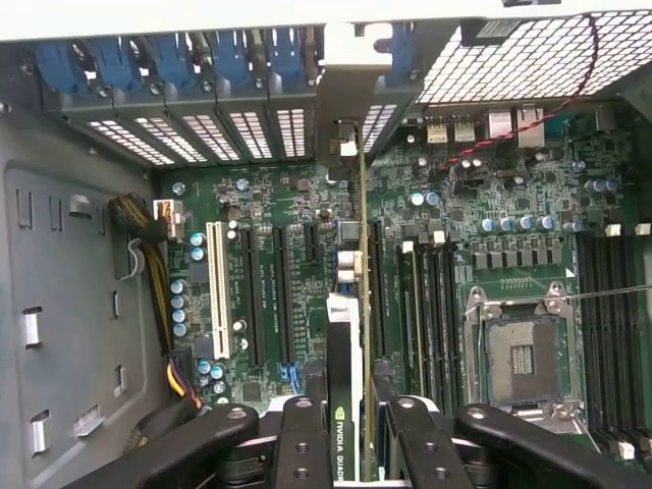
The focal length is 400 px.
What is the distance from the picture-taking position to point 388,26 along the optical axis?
0.121 meters

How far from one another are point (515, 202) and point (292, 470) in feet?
0.816

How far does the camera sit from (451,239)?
9.87 inches

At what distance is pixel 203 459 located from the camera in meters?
0.087

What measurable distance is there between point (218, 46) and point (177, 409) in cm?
17.4

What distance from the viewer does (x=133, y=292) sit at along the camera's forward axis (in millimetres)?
227

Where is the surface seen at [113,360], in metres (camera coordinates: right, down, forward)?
(-0.106, 0.055, 0.200)

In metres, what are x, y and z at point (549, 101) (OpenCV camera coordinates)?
(0.134, -0.088, 0.237)

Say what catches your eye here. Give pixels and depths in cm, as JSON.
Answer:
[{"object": "gpu", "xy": [345, 378], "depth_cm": 13.2}, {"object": "CPU socket", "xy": [520, 357], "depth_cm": 26.9}]

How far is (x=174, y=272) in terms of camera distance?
0.852 feet

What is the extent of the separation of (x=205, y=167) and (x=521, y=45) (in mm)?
190

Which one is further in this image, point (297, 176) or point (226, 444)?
point (297, 176)

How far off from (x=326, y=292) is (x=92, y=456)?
0.151m

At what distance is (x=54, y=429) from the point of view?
15.1 centimetres

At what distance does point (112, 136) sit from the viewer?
0.186 m

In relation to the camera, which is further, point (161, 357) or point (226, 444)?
point (161, 357)

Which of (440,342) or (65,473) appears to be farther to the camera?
(440,342)

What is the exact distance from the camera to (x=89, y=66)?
150 millimetres
